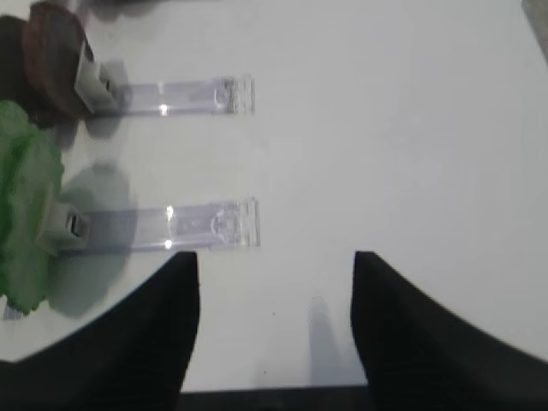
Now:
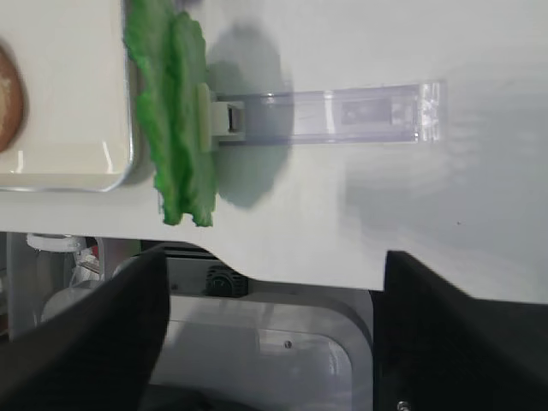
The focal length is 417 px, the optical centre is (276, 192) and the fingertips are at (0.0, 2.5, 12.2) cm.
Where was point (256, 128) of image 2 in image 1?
[99, 238]
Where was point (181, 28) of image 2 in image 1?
[37, 141]
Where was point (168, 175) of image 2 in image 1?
out of view
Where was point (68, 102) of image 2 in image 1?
out of view
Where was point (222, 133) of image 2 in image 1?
[60, 230]
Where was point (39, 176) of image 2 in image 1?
out of view
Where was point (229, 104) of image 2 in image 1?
[72, 209]
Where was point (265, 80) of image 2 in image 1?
[114, 203]
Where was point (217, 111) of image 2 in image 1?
[58, 209]
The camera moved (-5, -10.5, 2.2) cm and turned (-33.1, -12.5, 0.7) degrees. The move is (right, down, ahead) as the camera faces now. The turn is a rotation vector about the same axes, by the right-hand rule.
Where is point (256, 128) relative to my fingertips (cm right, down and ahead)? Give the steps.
Same point in image 1: (99, 238)
Lens distortion: small
Without the rotation = (99, 238) rotated by (33.1, 12.5, -0.7) degrees = (187, -12)
Shift in y = -12 - 128 = -140 px
Pixels from centre = -12 - 192 = -204 px
Depth = (focal length * move down - pixels from centre * move ahead) / shift = (417 * (-10.5) - (-204) * 2.2) / (-140) = (-4378.5 - (-448.8)) / (-140) = -3929.7 / (-140) = 28.1 cm
Right of the camera = (x - centre x) * depth / focal length = (256 - 276) * 28.1 / 417 = -1.3 cm
Down from the camera = (y - centre y) * depth / focal length = (128 - 192) * 28.1 / 417 = -4.3 cm
Offset = (right, down, depth) - fingertips = (-1.3, -4.3, 28.1) - (0.0, 2.5, 12.2) = (-1.3, -6.8, 15.9) cm
If I closed now, would that point be between the fingertips? no
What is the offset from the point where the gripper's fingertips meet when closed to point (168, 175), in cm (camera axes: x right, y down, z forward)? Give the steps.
Same point in image 1: out of view, so can't triangulate
Depth ≈ 18.6 cm
Right of the camera = (x - centre x) * depth / focal length = (168 - 276) * 18.6 / 417 = -4.8 cm
Down from the camera = (y - centre y) * depth / focal length = (175 - 192) * 18.6 / 417 = -0.8 cm
Offset = (right, down, depth) - fingertips = (-4.8, -0.8, 18.6) - (0.0, 2.5, 12.2) = (-4.8, -3.3, 6.4) cm
If I closed now, would that point be between the fingertips? no
